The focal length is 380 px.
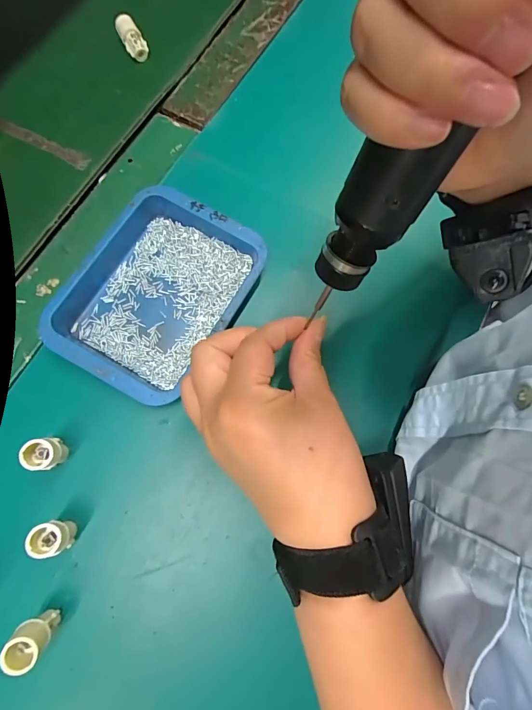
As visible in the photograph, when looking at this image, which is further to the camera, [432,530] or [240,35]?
[240,35]

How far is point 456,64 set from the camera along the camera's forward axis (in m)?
0.101

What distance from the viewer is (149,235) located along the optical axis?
31.7 centimetres

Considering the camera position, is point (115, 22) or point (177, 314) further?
point (115, 22)

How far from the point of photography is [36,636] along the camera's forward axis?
21.5 cm

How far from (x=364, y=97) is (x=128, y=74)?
14.68 inches

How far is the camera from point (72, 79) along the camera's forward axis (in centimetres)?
36.7

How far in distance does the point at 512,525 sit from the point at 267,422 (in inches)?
4.26

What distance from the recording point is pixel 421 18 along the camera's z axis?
10.1 cm

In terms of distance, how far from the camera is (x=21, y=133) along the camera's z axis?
35.6cm

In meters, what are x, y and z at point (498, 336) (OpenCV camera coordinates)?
(0.130, -0.010, 0.211)

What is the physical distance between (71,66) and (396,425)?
45.5 centimetres

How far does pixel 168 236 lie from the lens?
31.6cm

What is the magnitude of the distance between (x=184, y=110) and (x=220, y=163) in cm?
7.1

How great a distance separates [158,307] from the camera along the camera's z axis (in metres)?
0.303

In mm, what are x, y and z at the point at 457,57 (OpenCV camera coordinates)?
(51, -80, 101)

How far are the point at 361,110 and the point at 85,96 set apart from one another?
1.182ft

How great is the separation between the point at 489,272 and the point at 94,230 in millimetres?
299

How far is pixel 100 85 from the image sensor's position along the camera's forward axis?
1.211ft

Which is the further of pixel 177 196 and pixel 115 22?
pixel 115 22

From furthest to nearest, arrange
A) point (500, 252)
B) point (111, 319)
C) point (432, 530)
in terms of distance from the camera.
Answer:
point (111, 319), point (432, 530), point (500, 252)

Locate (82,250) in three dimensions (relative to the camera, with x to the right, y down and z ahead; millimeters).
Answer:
(-154, -88, 314)

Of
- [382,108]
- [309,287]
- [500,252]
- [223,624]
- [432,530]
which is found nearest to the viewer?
[382,108]
